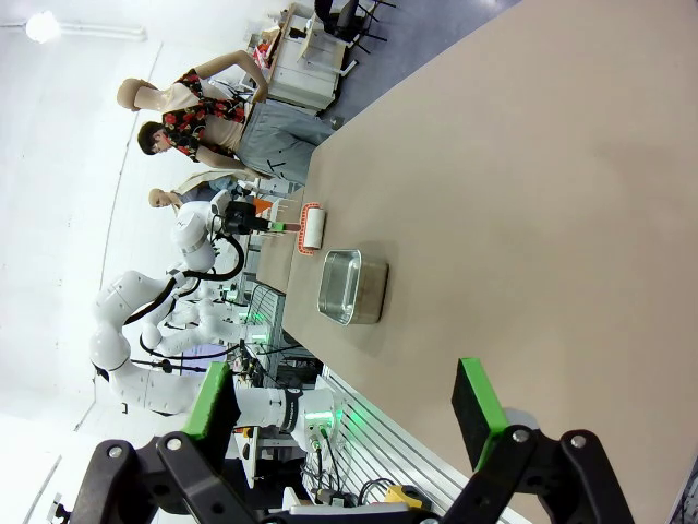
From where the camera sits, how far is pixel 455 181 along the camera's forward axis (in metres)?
0.516

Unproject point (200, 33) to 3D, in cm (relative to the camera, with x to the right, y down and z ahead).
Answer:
(-177.4, -278.4, 385.0)

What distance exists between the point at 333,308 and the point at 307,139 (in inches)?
45.90

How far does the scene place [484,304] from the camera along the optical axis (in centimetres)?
42.4

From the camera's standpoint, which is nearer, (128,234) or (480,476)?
(480,476)

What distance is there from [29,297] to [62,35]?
10.824 feet

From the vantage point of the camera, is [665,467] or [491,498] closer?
[491,498]

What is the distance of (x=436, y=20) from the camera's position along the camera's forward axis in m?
2.291

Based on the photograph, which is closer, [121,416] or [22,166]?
[22,166]

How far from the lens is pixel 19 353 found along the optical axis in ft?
12.235

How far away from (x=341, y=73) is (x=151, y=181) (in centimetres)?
250.7

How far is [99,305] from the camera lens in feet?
2.642

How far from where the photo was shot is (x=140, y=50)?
148.68 inches

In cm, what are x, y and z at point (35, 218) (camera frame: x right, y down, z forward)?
(-379.7, -60.9, 365.7)

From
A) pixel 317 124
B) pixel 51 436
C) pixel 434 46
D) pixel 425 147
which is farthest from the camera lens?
pixel 51 436

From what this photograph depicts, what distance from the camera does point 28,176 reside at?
3.524m

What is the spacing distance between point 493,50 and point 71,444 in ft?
15.828

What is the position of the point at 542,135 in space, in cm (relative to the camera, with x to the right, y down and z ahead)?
(20.6, -14.3, 37.3)

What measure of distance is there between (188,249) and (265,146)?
0.747 m

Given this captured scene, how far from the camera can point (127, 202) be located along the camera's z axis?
411.5 cm

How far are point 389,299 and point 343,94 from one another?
378.7 cm

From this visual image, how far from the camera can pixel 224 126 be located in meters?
1.486

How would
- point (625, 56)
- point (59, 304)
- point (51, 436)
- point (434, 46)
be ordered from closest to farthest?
point (625, 56), point (434, 46), point (51, 436), point (59, 304)
